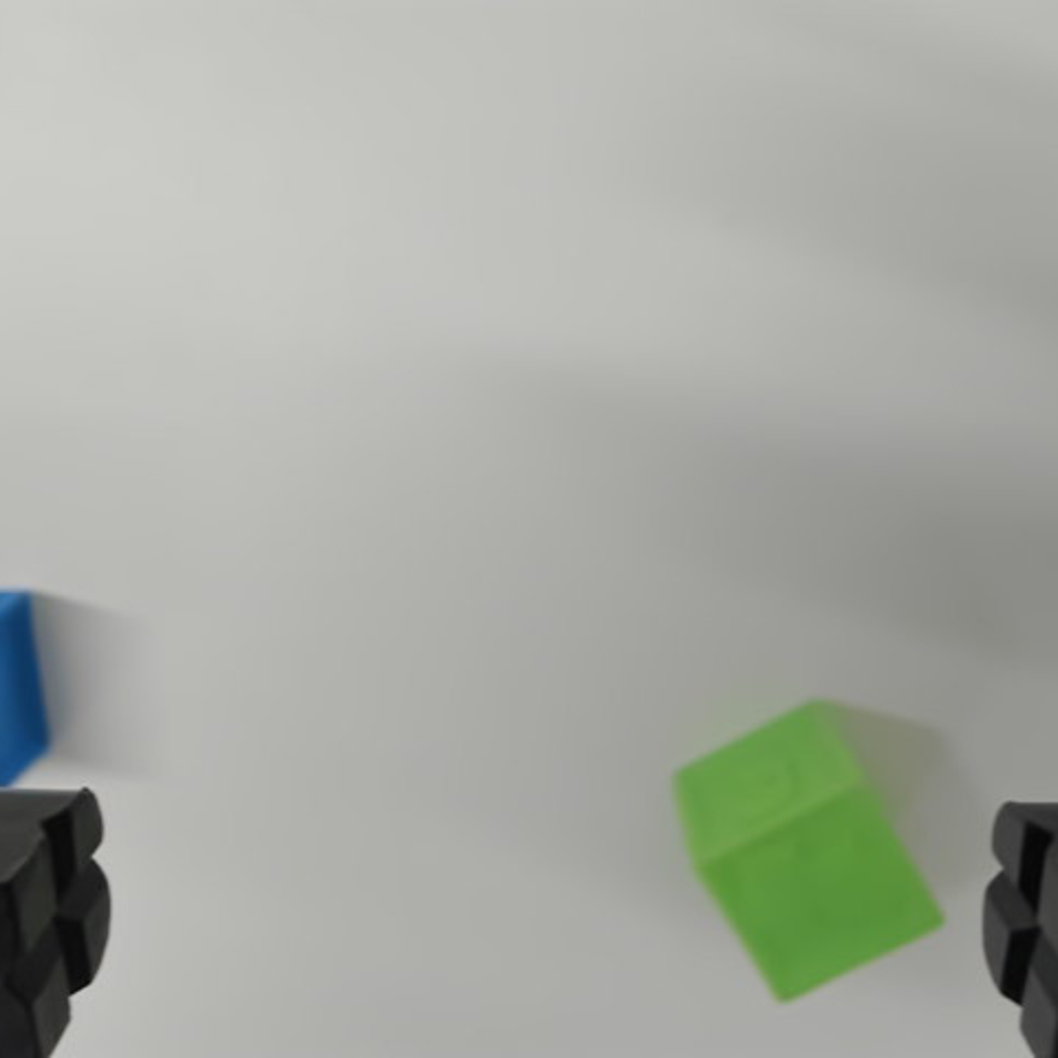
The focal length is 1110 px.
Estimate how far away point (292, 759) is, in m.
0.358
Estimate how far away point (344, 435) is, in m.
0.332
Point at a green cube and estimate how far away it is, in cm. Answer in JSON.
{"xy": [801, 858], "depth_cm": 30.0}
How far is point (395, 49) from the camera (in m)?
0.305
